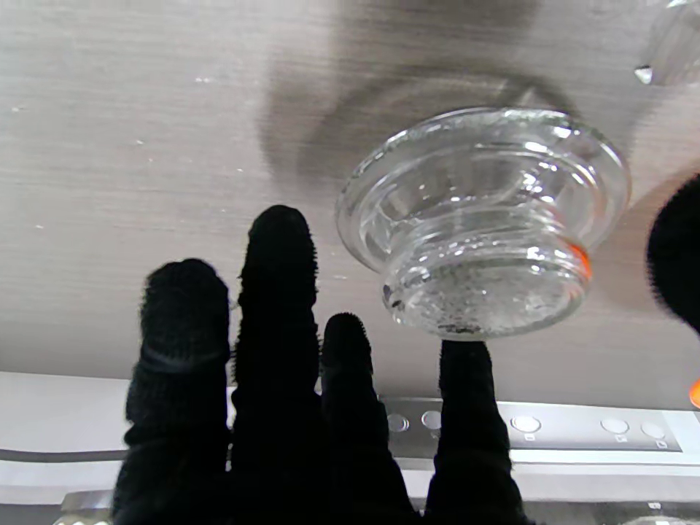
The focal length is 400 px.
**is the camera less than 1 m away from the spot at pixel (x=644, y=391)**
Yep

**Let me know the depth of the spot at pixel (x=127, y=148). I need it in m.**
0.136

**Can you tell if the spot at pixel (x=299, y=156) is more than 0.3 m away from the camera?**
Nope

**Seen from the camera, which is farther off, the spot at pixel (x=388, y=343) or the spot at pixel (x=593, y=44)?**
spot at pixel (x=388, y=343)

**Which is farther from the spot the photo was taken from, the spot at pixel (x=141, y=57) or the spot at pixel (x=547, y=407)?**
spot at pixel (x=547, y=407)

**Measure the spot at pixel (x=388, y=343) to the spot at pixel (x=299, y=156), straight line. I need it in m.**
0.192

